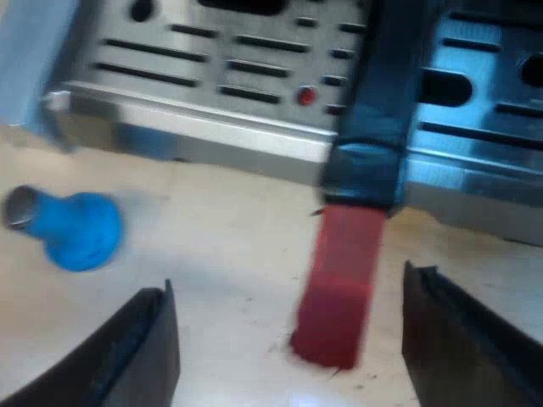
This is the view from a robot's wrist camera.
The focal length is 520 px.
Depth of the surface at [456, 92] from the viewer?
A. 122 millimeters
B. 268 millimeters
B
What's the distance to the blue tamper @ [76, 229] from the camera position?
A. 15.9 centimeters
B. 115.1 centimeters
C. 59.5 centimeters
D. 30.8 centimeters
D
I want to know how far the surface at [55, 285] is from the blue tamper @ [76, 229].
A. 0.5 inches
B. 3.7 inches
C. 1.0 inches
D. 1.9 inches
D
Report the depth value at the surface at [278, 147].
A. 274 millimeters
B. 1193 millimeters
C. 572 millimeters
A
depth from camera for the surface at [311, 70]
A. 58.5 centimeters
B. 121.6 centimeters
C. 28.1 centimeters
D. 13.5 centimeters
C
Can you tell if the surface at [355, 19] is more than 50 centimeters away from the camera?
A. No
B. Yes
A
